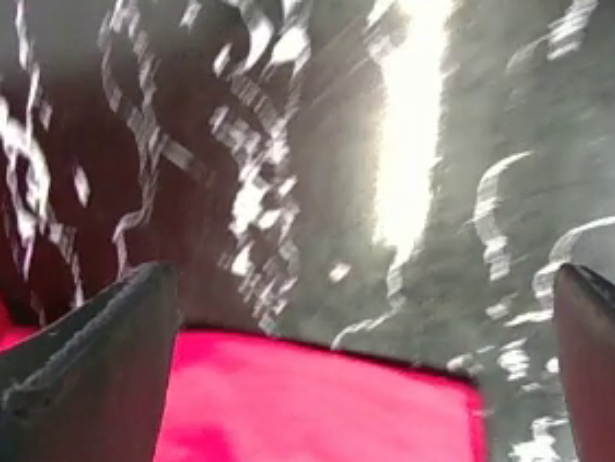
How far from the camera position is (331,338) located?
29.0 centimetres

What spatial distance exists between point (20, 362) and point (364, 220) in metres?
0.167

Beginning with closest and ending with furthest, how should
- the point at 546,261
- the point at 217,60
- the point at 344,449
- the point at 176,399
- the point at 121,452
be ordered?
1. the point at 121,452
2. the point at 546,261
3. the point at 217,60
4. the point at 344,449
5. the point at 176,399

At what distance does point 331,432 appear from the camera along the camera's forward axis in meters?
0.309

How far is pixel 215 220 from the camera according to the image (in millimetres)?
290

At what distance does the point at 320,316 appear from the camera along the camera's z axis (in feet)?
0.946

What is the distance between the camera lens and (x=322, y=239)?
27.2 cm

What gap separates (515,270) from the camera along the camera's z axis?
0.244 metres

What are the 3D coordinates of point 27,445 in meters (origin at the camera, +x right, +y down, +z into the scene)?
(-0.028, 0.021, 0.088)

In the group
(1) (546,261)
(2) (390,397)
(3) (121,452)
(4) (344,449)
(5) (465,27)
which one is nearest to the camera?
(3) (121,452)

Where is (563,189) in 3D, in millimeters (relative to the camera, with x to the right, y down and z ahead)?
(68, -11, 225)

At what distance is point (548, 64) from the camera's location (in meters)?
0.211

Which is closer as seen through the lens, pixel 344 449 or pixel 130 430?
pixel 130 430

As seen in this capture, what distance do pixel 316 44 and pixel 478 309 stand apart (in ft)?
0.301

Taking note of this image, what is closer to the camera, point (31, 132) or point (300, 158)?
point (300, 158)

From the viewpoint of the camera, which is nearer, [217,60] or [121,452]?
[121,452]

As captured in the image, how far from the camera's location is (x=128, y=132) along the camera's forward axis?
290mm

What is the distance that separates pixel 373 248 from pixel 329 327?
3.8 cm

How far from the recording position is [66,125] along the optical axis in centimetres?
30.2

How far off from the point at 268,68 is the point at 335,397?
0.118 metres

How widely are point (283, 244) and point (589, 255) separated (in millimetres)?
99

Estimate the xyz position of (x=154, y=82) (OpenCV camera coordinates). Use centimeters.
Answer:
(-4.8, -4.8, 27.5)

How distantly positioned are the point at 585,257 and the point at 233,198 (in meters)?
0.114
